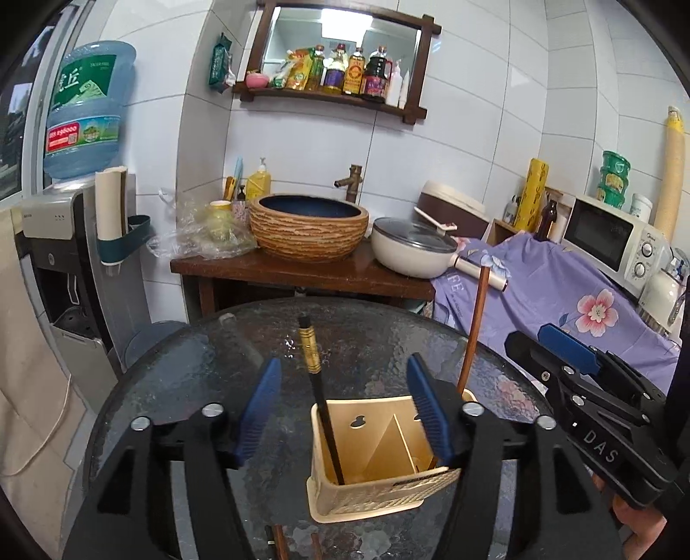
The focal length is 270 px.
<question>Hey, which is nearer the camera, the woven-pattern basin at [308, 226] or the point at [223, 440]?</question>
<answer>point at [223, 440]</answer>
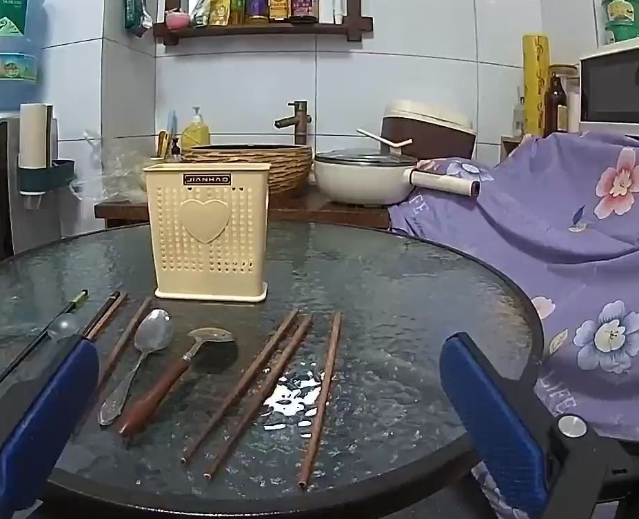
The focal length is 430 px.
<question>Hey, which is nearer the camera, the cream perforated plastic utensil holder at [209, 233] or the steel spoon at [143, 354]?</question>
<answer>steel spoon</answer>
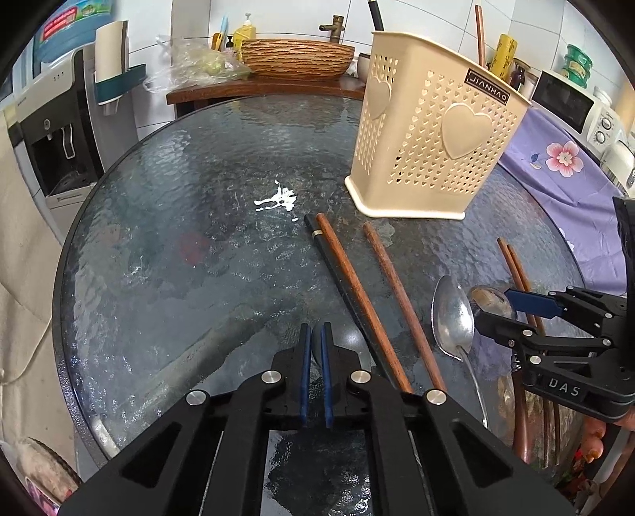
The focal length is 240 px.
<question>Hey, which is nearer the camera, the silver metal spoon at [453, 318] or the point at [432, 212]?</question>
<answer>silver metal spoon at [453, 318]</answer>
